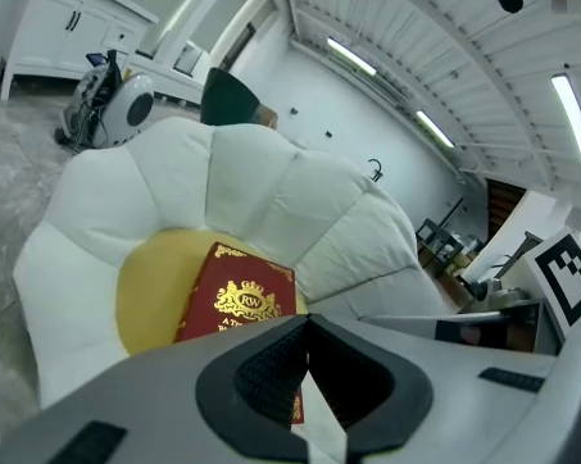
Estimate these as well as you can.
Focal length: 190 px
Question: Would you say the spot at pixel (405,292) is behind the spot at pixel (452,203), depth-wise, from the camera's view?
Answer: no

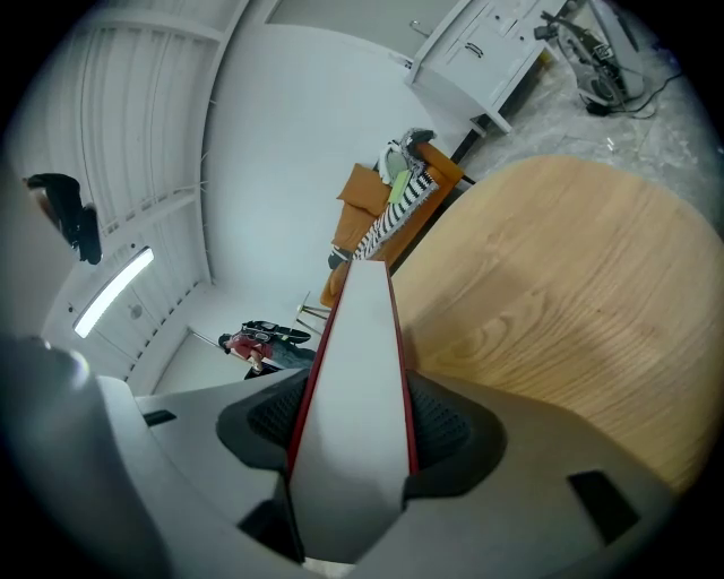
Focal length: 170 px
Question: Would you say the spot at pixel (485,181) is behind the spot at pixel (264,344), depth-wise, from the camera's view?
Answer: no

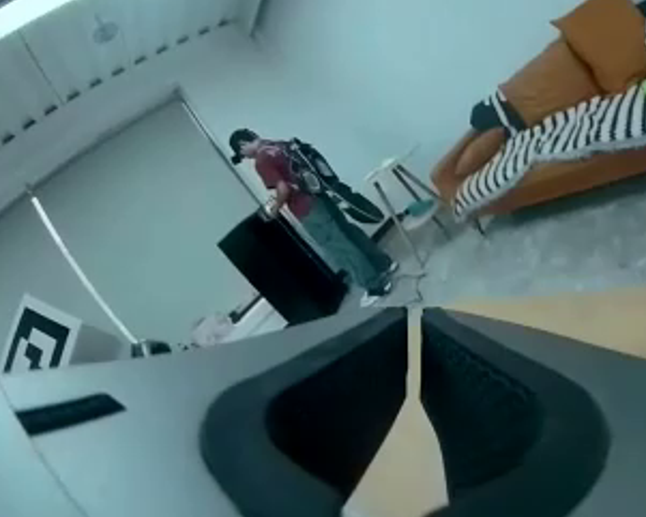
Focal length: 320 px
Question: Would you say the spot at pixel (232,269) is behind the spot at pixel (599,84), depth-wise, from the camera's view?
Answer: yes

